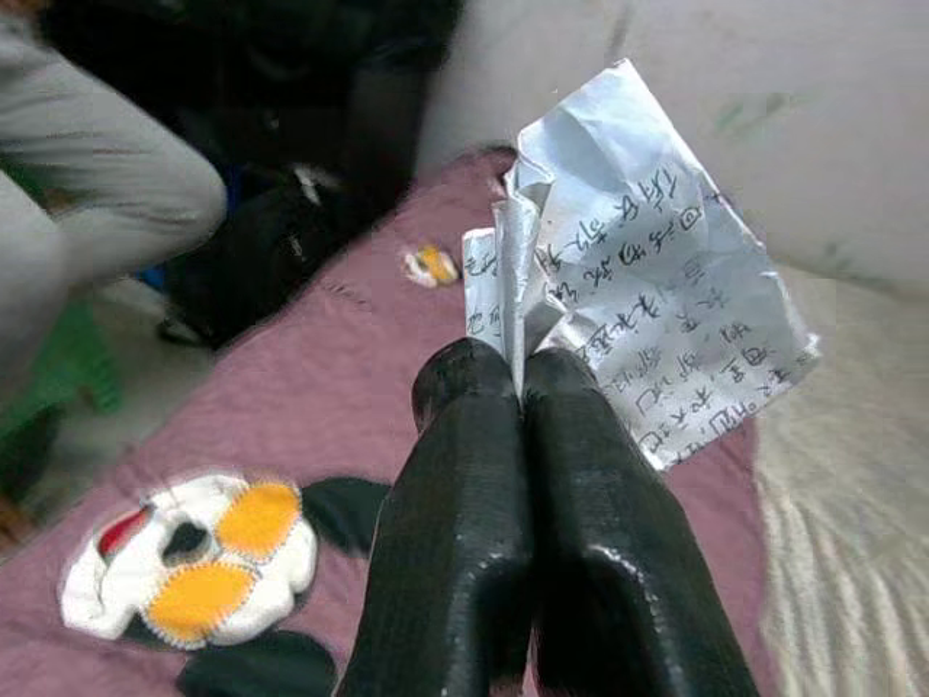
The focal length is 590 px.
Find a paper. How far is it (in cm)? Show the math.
Location: (630, 267)
Opposite edges: (520, 157), (720, 435)
Size in pixels = √((720 − 520)² + (435 − 157)²) = 342 px
Real size ≈ 7.3 cm
Distance = focal length × real size ÷ size in pixels = 590 × 7.3 ÷ 342 = 12.6 cm
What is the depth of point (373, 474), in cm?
57.3
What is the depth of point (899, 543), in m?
0.654
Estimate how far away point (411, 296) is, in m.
0.860
